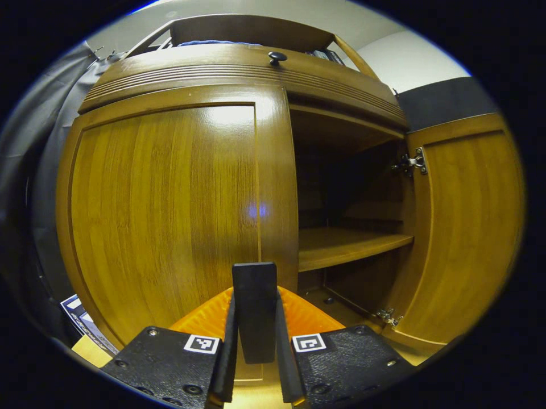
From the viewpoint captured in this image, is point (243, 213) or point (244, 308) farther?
point (243, 213)

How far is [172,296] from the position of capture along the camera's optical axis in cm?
13.2

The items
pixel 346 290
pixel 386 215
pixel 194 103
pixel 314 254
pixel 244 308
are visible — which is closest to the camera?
pixel 244 308

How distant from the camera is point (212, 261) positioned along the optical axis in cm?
14.7

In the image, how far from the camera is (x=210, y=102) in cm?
13.8

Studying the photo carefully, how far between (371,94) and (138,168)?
36.2cm

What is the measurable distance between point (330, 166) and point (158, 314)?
56.9cm

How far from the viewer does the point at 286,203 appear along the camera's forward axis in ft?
0.522

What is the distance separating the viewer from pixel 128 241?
12.4 cm

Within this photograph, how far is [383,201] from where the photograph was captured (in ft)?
1.123

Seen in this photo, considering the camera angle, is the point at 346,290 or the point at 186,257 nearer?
the point at 186,257

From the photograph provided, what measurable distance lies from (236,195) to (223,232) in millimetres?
37

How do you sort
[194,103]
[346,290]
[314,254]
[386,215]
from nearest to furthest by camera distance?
[194,103] → [314,254] → [386,215] → [346,290]

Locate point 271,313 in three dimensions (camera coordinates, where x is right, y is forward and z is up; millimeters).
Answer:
(1, 109, -89)

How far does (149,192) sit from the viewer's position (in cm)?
13.2

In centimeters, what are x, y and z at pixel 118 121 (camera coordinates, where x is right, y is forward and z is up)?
(-15.4, 11.6, 10.0)

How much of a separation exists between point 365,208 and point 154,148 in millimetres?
432

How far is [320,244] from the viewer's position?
11.37 inches

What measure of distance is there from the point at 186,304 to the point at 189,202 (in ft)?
0.369

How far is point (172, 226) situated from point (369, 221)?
40.2cm

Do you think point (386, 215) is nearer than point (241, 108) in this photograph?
No

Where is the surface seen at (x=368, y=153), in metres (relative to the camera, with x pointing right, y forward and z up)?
(0.225, 0.367, 0.133)

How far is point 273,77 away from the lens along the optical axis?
17.2cm
